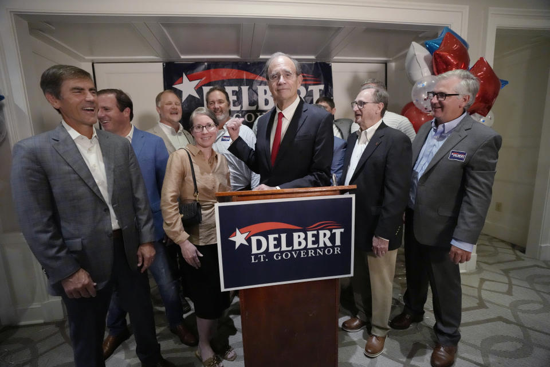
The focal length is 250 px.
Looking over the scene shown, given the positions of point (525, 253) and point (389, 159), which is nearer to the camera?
point (389, 159)

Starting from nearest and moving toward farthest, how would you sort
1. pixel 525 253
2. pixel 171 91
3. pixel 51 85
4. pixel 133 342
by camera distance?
pixel 51 85 → pixel 133 342 → pixel 171 91 → pixel 525 253

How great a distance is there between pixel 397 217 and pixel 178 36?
295 centimetres

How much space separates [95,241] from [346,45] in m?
3.46

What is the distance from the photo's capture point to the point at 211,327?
1.67 metres

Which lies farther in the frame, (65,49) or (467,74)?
(65,49)

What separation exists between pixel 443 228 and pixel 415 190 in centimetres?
31

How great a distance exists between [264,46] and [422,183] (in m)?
2.66

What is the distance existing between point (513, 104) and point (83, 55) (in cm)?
591

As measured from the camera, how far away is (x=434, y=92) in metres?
1.65

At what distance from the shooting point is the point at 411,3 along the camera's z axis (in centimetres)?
254

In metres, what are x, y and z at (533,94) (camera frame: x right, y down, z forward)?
(3.42, -1.18, 3.35)

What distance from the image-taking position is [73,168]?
1181 millimetres

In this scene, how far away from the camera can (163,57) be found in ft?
11.4

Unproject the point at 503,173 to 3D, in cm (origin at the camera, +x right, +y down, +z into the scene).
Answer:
(344, -15, 381)

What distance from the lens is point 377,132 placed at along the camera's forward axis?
1.67 metres

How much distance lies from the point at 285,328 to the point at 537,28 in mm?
3954

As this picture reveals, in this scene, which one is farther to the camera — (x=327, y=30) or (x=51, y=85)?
(x=327, y=30)

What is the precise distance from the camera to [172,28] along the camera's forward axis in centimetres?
269

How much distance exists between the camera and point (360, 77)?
4.04 meters

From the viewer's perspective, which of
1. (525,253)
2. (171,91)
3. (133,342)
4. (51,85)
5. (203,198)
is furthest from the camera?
(525,253)

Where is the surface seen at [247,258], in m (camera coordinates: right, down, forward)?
(-0.12, 0.32, 1.08)

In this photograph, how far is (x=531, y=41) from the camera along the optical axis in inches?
127
